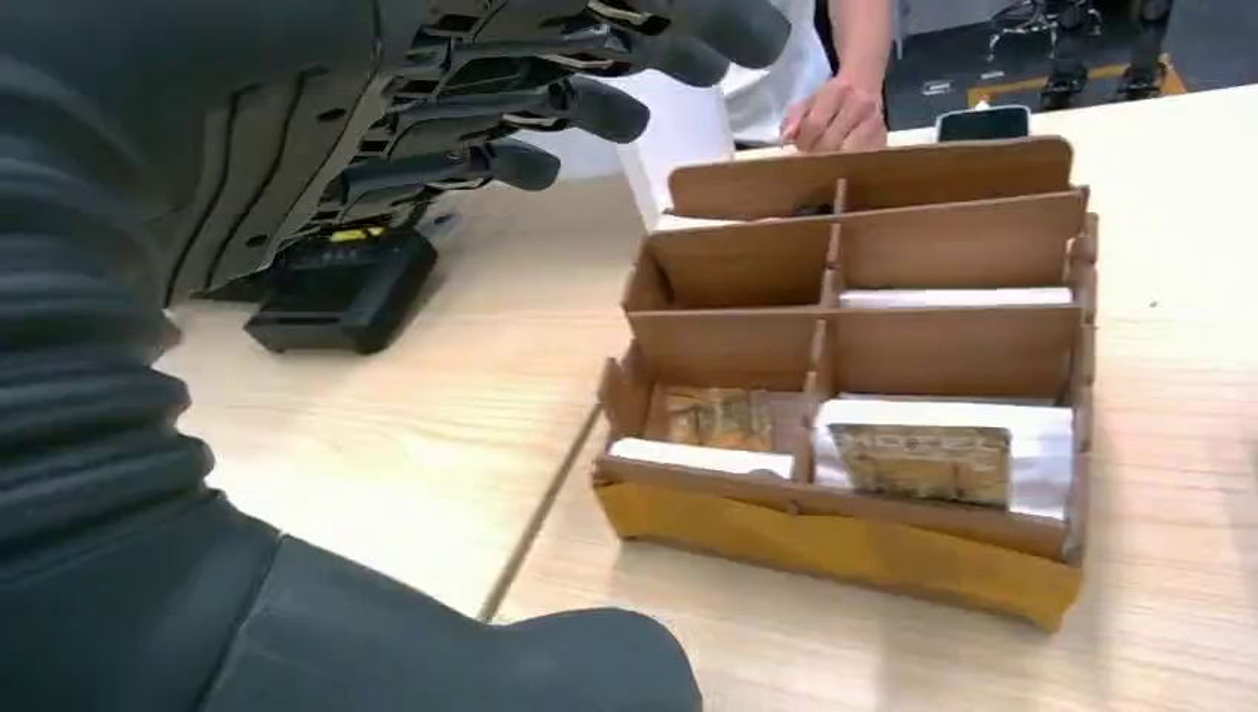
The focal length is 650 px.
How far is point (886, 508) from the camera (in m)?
0.236
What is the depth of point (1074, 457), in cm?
21.5
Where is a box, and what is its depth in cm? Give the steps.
Position in the image: (959, 215)
Opposite edges: (832, 575), (865, 152)
Apparent size = sqrt((865 - 832)**2 + (575 - 152)**2) = 424 px
True size ~ 19.1 cm
Depth = focal length * true size / apparent size = 650 * 19.1 / 424 = 29.3 cm
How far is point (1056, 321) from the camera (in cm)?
24.4
